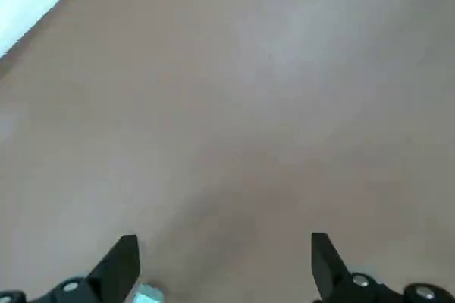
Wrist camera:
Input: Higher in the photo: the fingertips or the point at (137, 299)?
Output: the fingertips
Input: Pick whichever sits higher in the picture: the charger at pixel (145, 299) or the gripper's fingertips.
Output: the gripper's fingertips
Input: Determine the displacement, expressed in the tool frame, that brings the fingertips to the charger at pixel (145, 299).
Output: left: 16.2 centimetres; down: 27.2 centimetres; forward: 31.7 centimetres
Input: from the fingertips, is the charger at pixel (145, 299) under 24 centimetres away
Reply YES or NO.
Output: NO
